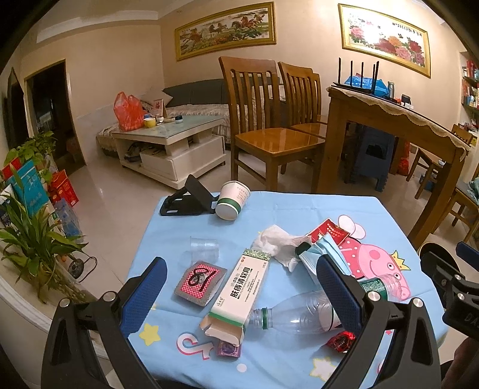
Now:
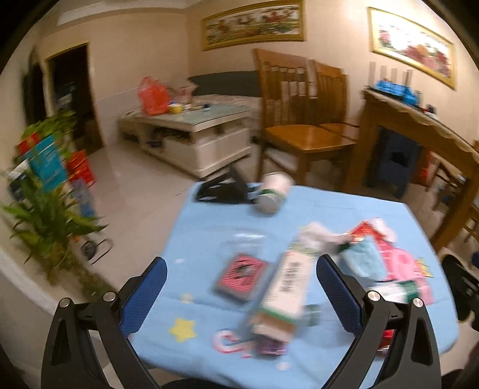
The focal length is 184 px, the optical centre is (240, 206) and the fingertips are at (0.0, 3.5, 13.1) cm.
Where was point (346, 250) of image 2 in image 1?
[304, 252]
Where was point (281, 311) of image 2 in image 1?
[229, 315]
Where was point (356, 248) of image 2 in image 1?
[314, 249]
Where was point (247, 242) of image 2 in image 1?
[205, 251]
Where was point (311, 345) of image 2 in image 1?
[268, 347]
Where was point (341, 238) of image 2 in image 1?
[298, 239]
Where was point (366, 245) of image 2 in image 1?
[325, 245]
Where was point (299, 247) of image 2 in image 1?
[252, 253]
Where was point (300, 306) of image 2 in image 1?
[252, 309]
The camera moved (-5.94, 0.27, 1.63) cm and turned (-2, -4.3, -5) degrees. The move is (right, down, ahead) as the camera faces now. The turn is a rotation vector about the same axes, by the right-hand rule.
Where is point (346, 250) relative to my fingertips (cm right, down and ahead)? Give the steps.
Match in image 1: (304, 252)
Lens distortion: too large to triangulate
Depth ~ 27.3 cm
Right of the camera ~ 18.3 cm
Down from the camera ~ 7.7 cm
Offset = (right, down, depth) - fingertips = (18.3, 7.7, 27.3) - (0.0, 3.5, 13.1) = (18.3, 4.2, 14.2) cm
Is that point where the fingertips would close? no
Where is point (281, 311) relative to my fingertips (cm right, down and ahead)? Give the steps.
Match in image 1: (229, 315)
Lens distortion: too large to triangulate
Depth ~ 18.7 cm
Right of the camera ~ 4.8 cm
Down from the camera ~ 12.4 cm
Offset = (right, down, depth) - fingertips = (4.8, 12.4, 18.7) - (0.0, 3.5, 13.1) = (4.8, 8.9, 5.6) cm
Is that point where the fingertips would close? no
